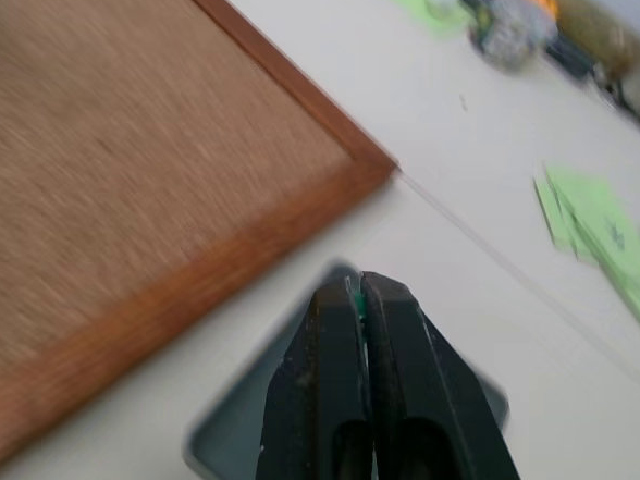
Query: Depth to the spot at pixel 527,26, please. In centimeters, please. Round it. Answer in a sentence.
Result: The spot at pixel 527,26 has a depth from the camera of 35 cm.
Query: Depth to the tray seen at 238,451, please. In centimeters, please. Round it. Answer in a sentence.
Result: The tray seen at 238,451 has a depth from the camera of 13 cm.
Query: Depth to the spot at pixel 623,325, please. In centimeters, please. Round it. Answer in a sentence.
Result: The spot at pixel 623,325 has a depth from the camera of 25 cm.
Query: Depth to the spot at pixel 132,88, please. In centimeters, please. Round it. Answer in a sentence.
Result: The spot at pixel 132,88 has a depth from the camera of 18 cm.
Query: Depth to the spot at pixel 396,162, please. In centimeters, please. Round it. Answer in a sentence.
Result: The spot at pixel 396,162 has a depth from the camera of 22 cm.
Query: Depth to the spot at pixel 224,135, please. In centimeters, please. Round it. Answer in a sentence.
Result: The spot at pixel 224,135 has a depth from the camera of 19 cm.
